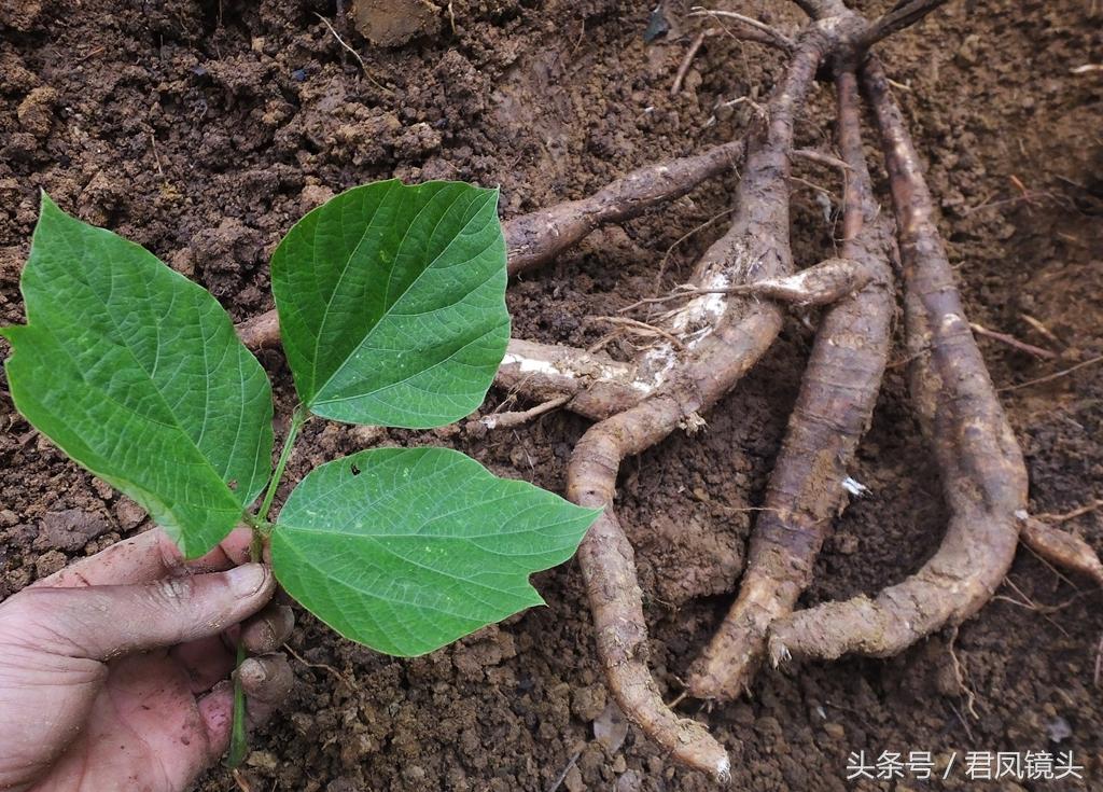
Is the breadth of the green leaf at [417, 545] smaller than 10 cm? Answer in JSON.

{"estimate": true}

